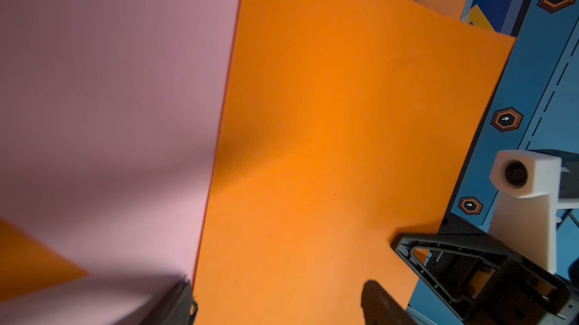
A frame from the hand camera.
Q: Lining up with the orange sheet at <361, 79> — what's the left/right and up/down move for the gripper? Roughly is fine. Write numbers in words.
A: Right five centimetres / up seven centimetres
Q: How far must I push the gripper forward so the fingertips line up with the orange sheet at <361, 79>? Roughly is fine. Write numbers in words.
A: Eight centimetres
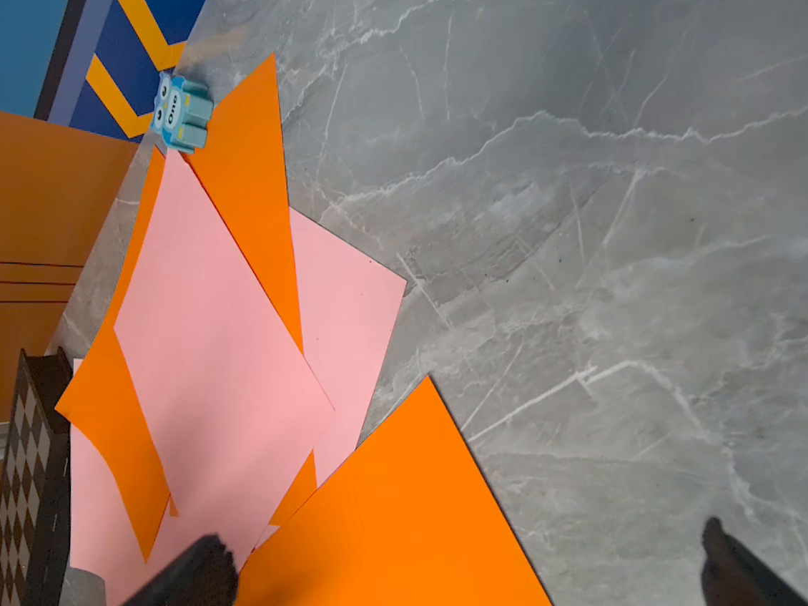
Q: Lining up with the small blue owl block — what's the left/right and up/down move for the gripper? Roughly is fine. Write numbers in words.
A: Left twenty-three centimetres / up three centimetres
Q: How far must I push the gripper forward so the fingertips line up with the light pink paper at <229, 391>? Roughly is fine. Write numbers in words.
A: Twenty-three centimetres
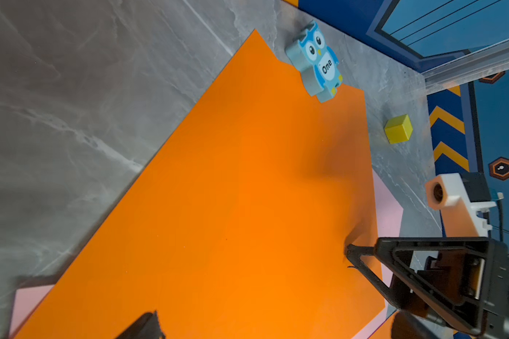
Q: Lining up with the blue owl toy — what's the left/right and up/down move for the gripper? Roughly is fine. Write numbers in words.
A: Right four centimetres / up nine centimetres
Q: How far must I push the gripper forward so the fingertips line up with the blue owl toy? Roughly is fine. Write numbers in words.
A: Twenty-two centimetres
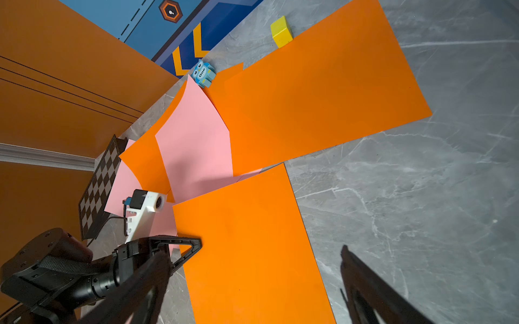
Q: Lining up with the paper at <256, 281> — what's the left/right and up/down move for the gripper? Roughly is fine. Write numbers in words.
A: Right zero centimetres / down twenty centimetres
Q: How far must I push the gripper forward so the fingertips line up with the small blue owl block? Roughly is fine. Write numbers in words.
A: Forty-two centimetres
